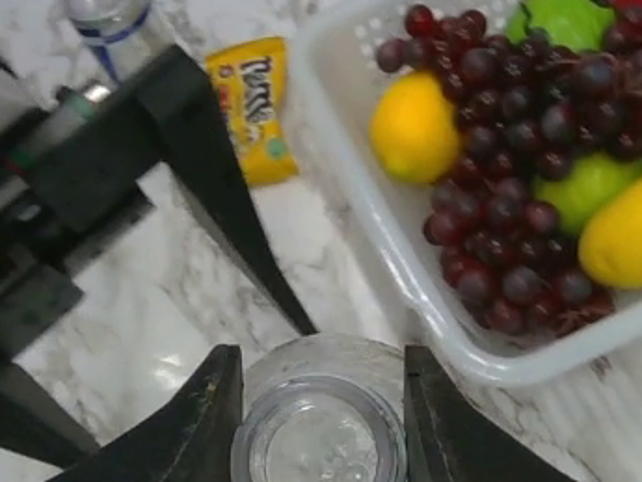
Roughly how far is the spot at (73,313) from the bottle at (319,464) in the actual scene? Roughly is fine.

436 mm

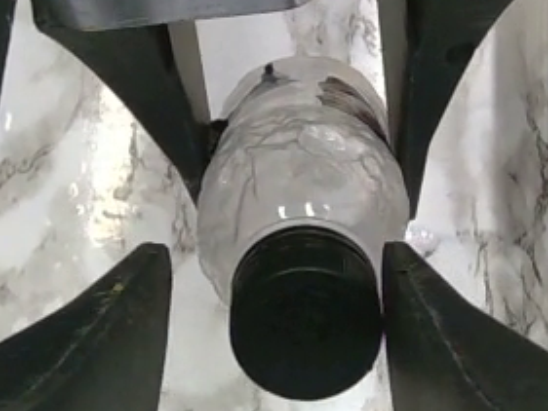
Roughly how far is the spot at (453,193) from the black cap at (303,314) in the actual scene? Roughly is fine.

290 mm

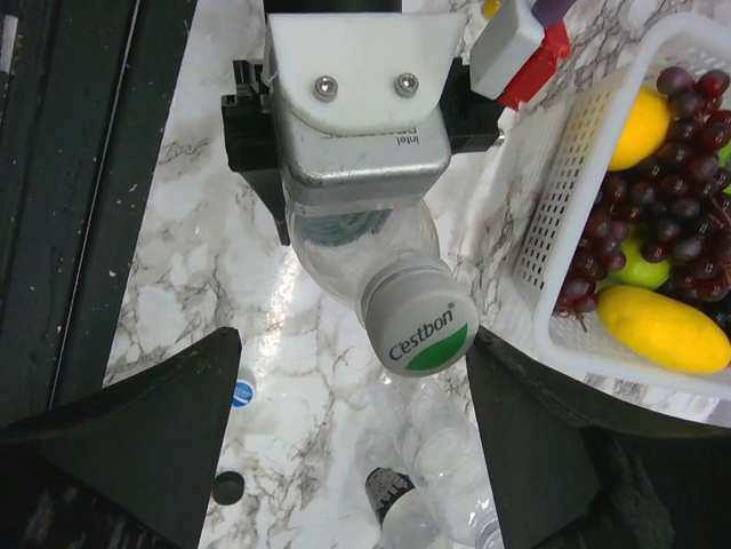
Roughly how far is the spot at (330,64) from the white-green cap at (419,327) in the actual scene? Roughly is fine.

71 mm

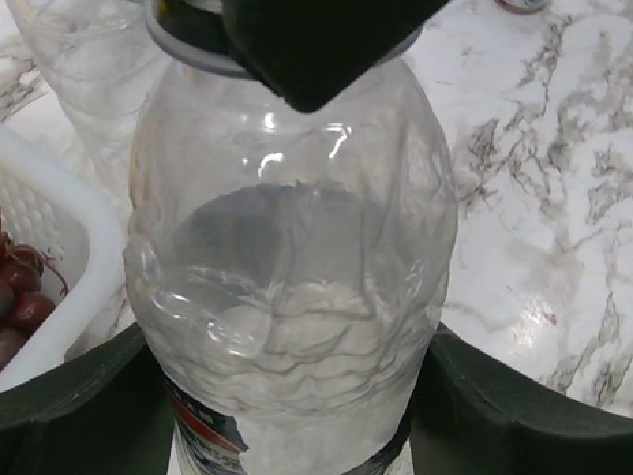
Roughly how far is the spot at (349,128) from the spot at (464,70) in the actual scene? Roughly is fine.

382 mm

